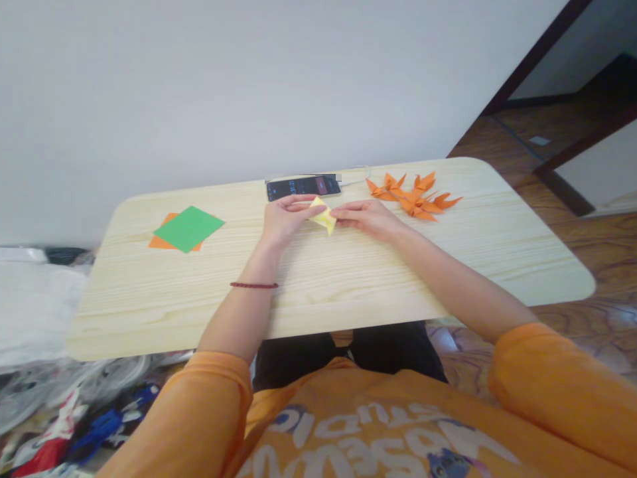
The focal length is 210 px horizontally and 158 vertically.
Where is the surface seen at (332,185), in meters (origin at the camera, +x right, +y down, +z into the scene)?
(0.027, -0.142, 0.427)

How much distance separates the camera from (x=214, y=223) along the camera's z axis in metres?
0.399

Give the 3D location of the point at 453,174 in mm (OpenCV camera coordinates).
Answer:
(279, -178, 449)

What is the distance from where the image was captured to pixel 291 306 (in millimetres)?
313

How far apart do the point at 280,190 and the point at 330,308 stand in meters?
0.306

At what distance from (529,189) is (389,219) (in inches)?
64.71

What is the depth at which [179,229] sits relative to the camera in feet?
1.288

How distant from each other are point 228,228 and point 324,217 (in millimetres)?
187

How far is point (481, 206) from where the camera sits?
0.398 metres

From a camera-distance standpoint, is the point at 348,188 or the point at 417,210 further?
the point at 348,188

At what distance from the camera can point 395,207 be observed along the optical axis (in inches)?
15.76

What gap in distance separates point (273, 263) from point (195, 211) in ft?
0.803

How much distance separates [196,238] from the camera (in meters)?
0.383

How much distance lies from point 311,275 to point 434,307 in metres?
0.188

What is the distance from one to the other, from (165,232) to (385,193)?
42.9 cm

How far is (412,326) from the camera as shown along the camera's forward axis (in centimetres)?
42.8

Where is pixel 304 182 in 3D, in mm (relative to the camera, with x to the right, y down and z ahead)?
(-29, -154, 435)

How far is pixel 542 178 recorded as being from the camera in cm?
136.0

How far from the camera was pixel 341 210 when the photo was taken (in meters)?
0.335
